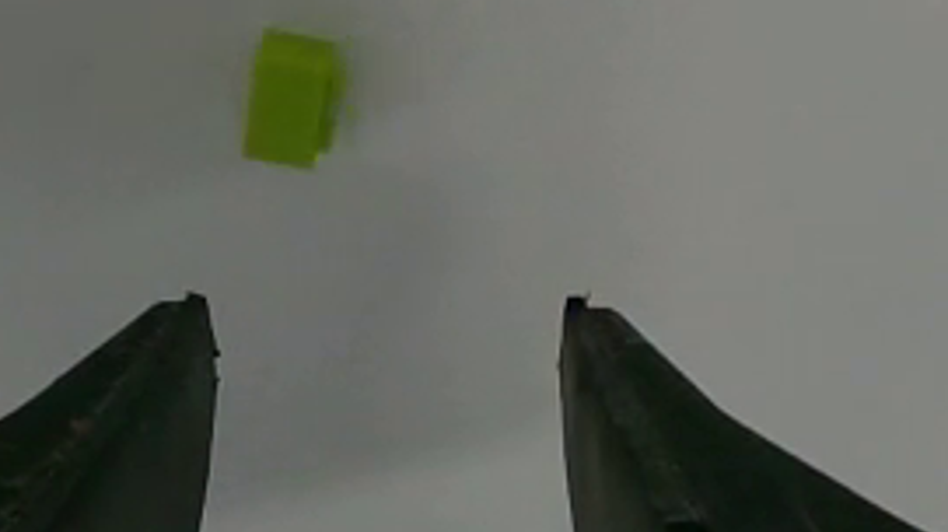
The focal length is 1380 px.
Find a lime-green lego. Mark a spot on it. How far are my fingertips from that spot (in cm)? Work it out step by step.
Where the fingertips would meet: pixel (381, 333), depth ≈ 14.9 cm
Lime-green lego: pixel (295, 71), depth ≈ 17.7 cm
Forward = object depth - fingertip depth = 17.7 - 14.9 = 2.8 cm
Right of the fingertips ≈ -1.2 cm
Down from the fingertips ≈ -3.0 cm
Total distance = √(forward² + right² + down²) = √(2.8² + (-1.2)² + (-3.0)²) = 4.3 cm
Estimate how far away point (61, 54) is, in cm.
18.3
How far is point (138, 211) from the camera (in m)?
0.195
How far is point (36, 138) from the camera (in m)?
0.190
